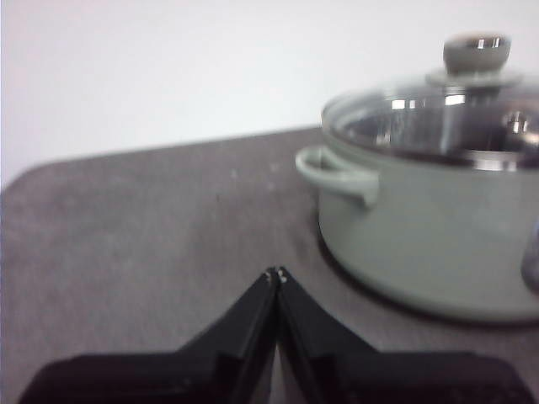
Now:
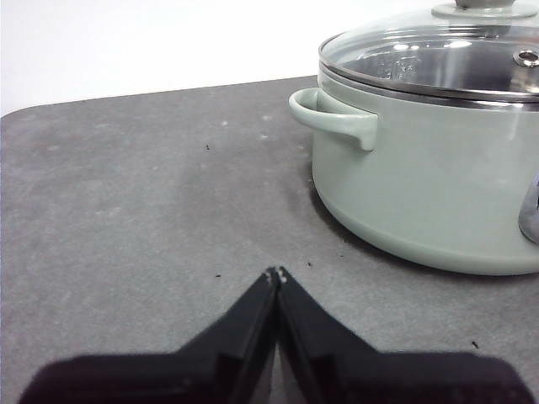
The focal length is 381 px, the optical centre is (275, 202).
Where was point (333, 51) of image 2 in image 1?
[334, 111]
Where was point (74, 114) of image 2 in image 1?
[91, 168]
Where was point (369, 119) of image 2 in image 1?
[370, 175]
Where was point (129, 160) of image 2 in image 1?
[142, 212]
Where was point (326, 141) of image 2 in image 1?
[331, 194]
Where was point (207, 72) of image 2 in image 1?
[217, 126]
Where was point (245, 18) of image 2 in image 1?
[252, 76]
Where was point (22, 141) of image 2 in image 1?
[40, 195]
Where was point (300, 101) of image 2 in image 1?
[305, 159]
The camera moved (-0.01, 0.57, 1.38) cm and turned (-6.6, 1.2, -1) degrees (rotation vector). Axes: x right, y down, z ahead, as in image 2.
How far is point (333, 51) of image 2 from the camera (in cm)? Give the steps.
In image 1: (334, 111)
Lens distortion: small
Corrected for the turn = (334, 111) rotated by (6.6, -1.2, 1) degrees = (330, 64)
Shift in y = 64 - 51 = 13 px
Pixels from centre = 64 - 202 = -138 px
Depth = (focal length × move down - pixels from centre × move ahead) / shift = (381 × 0.57 - (-138) × 1.38) / 13 = (217.17 - (-190.44)) / 13 = 407.61 / 13 = 31.4 cm
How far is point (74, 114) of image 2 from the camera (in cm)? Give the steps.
In image 1: (91, 168)
Lens distortion: small
Corrected for the turn = (91, 168) rotated by (6.6, -1.2, 1) degrees = (79, 119)
Shift in x = 79 - 74 = 5 px, too small to triangulate
Depth ≈ 66.1 cm
